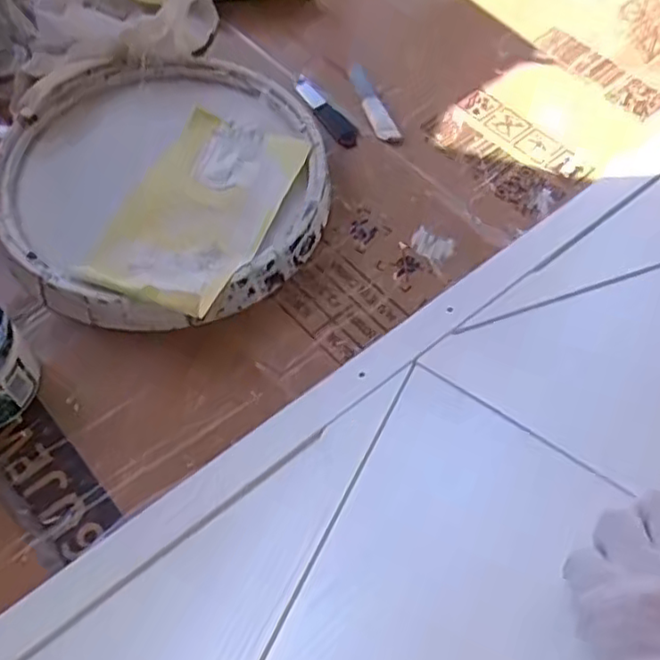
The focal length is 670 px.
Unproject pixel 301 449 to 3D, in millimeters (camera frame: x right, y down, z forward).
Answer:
(-21, 87, 492)

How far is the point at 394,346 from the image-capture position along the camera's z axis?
21.41 inches

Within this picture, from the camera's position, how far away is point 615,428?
0.563 metres

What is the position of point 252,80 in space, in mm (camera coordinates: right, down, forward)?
(-80, -258, 696)

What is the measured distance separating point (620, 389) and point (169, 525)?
1.211ft

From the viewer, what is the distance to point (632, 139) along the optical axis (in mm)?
820

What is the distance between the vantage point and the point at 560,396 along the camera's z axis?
56.2 cm

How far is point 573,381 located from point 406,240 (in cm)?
19.7

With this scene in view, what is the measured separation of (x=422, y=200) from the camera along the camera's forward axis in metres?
0.664

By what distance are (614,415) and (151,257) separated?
414 mm

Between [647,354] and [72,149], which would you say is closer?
[647,354]

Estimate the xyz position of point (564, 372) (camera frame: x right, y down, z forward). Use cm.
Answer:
(19.3, 3.5, 55.4)

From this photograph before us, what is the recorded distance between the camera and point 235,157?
0.640 m

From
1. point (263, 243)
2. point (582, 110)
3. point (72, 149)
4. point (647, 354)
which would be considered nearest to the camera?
point (647, 354)

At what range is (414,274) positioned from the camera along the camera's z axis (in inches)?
24.04

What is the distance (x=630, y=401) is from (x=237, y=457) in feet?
1.053

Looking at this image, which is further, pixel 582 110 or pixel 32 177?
pixel 582 110

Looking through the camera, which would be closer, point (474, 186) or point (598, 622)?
point (598, 622)

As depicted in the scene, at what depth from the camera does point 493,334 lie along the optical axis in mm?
549

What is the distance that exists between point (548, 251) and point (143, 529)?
15.69 inches

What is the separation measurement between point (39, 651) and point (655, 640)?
1.153 ft

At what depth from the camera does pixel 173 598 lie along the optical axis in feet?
1.459

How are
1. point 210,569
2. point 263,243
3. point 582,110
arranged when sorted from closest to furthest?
point 210,569 → point 263,243 → point 582,110
